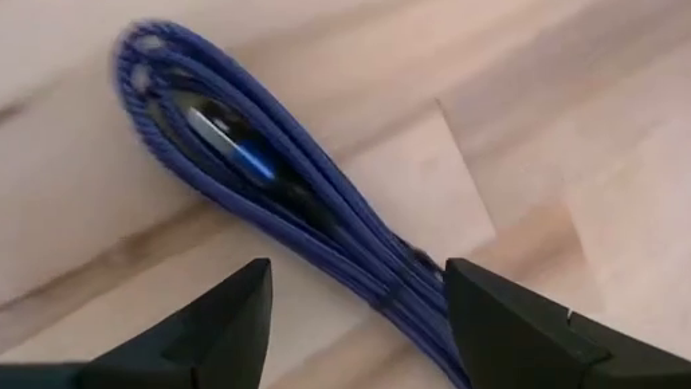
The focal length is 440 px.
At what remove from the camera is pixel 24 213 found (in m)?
0.09

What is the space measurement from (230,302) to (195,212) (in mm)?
36

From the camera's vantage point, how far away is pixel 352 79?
0.12m

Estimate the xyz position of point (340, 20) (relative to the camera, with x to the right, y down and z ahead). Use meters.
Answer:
(-0.002, -0.045, 0.113)

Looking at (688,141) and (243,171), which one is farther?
(688,141)

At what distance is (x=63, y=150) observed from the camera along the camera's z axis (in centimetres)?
9.6

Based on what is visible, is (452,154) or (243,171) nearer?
(243,171)

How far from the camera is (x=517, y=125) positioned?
13.3cm

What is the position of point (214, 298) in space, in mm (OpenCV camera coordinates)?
(-25, 20, 80)

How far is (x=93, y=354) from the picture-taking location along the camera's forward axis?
3.98 inches

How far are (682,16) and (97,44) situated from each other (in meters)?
0.18

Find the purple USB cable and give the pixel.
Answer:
(279, 195)

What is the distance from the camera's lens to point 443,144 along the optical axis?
125mm

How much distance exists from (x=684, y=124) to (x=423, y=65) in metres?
0.10

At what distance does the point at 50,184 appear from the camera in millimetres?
95

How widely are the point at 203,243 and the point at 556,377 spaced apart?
8.1cm

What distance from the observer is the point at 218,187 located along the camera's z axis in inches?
4.01
